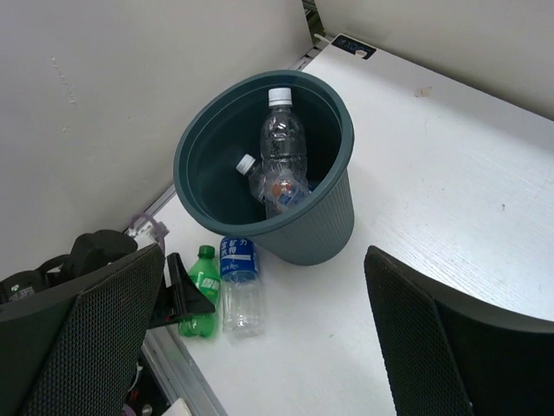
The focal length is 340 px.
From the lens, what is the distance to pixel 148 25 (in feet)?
1.927

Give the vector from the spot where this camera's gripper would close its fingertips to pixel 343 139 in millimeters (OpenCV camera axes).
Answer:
(78, -97, 219)

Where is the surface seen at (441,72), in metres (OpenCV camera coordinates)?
(0.319, -0.274, 0.655)

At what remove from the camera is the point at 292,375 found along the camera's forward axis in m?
0.520

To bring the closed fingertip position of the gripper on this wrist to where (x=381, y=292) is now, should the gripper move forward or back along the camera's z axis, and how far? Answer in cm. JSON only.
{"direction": "back", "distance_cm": 2.3}

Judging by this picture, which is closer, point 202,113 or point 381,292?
point 381,292

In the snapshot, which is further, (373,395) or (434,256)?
(434,256)

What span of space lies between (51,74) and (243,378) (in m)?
0.578

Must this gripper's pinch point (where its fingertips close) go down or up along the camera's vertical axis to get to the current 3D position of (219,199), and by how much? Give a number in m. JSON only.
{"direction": "up", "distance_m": 0.036}

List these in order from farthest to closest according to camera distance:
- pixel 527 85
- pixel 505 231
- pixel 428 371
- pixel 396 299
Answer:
1. pixel 527 85
2. pixel 505 231
3. pixel 396 299
4. pixel 428 371

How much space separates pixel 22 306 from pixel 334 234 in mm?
444

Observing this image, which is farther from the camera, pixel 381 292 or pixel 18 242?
pixel 18 242

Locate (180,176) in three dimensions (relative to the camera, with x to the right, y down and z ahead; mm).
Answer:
(-124, -47, 433)

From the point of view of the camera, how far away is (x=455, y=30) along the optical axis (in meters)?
0.553

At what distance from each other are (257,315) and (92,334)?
50.0 centimetres

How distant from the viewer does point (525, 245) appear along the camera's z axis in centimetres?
48.2

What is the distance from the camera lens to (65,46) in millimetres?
528

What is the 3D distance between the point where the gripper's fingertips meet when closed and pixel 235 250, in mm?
435

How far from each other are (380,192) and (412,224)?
0.258 feet

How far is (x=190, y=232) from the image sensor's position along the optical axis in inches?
27.62

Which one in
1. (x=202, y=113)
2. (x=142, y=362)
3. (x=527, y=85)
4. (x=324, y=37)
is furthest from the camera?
(x=324, y=37)

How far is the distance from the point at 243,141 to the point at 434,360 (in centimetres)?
47.0

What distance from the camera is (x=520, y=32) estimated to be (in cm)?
47.5

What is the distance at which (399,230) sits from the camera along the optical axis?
555 mm

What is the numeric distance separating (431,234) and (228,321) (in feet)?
1.206

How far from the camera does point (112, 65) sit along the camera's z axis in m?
0.590

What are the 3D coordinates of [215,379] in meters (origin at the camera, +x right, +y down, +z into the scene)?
(-0.102, 0.275, 0.558)
